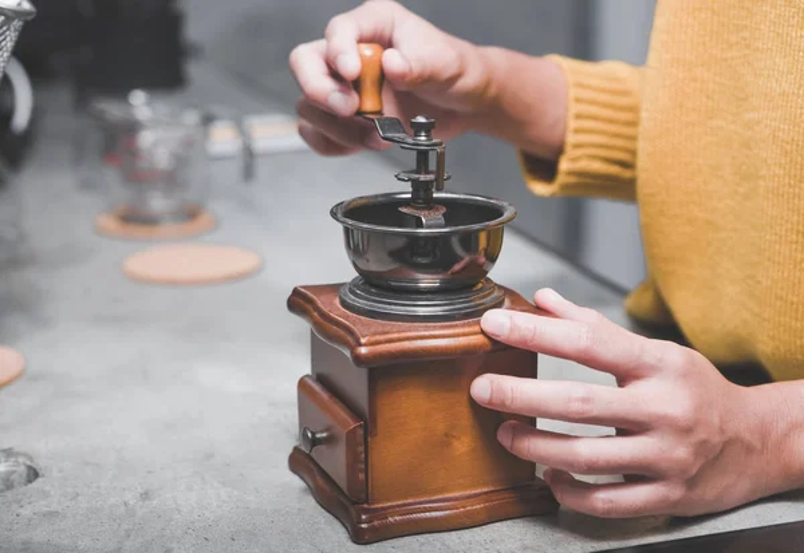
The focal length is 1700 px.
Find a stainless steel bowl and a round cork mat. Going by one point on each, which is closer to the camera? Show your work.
Stainless steel bowl: at (424, 247), depth ≈ 74.7 cm
Round cork mat: at (192, 264), depth ≈ 119.3 cm
Compare the depths: 74.7 < 119.3
Closer: stainless steel bowl
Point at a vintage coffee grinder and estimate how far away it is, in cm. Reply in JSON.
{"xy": [409, 358], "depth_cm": 73.6}
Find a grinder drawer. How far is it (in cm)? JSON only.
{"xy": [332, 437], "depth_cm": 77.6}
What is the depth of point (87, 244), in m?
1.26
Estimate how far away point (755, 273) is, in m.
0.88
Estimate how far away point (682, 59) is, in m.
0.95
